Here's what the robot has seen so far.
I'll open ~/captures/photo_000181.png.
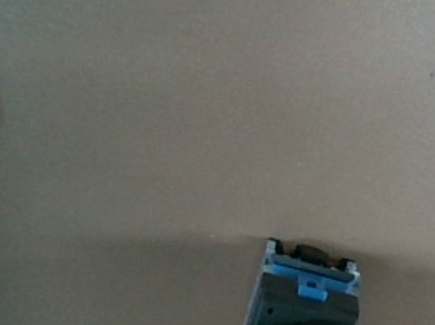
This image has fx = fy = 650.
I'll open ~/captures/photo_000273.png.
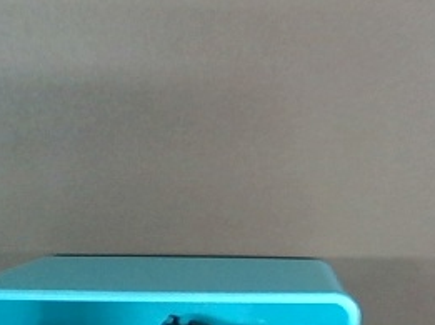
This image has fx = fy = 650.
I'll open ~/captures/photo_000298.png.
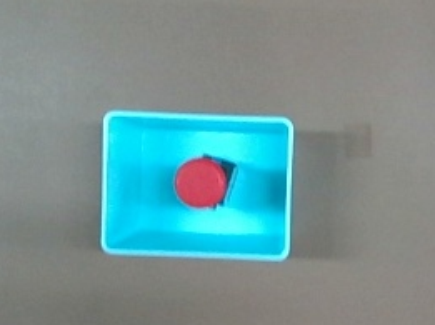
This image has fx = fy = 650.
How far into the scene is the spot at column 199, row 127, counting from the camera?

55 centimetres

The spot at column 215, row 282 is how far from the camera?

57 centimetres

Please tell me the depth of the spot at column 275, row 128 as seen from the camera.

53 centimetres

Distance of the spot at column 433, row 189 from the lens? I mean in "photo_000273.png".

27 centimetres

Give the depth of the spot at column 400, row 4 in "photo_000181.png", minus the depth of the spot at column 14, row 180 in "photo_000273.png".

-11 centimetres

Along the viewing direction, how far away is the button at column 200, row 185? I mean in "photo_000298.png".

49 centimetres

